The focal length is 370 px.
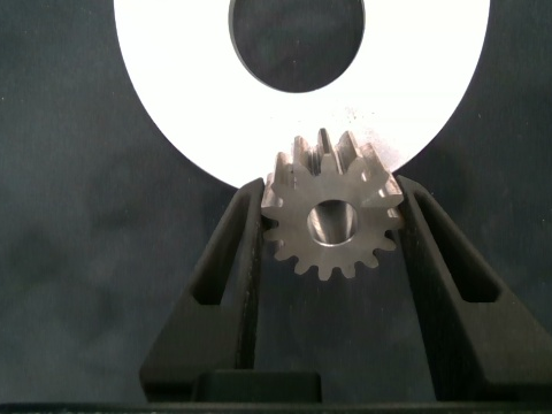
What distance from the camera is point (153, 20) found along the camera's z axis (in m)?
0.143

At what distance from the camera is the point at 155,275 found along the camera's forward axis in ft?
0.620

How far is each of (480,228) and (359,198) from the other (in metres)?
0.089

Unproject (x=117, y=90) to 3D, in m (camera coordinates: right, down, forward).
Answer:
(-0.067, -0.049, 0.161)

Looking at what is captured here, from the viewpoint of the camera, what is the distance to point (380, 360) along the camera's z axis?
7.45 inches

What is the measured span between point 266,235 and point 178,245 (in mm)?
85

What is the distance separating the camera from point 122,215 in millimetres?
180

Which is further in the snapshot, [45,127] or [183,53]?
[45,127]

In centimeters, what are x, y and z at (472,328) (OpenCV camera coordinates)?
(3.7, 2.3, 6.9)

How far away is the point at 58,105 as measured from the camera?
0.167 meters

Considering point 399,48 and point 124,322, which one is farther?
point 124,322

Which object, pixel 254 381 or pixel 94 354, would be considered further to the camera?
pixel 94 354

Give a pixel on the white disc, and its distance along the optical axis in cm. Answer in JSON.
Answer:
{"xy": [175, 104], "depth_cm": 15.3}

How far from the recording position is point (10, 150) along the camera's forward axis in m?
0.177

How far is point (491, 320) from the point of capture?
2.76 inches

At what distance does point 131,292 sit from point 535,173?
0.196 metres

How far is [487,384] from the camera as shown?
2.41 inches

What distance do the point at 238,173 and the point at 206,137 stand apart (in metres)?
0.020
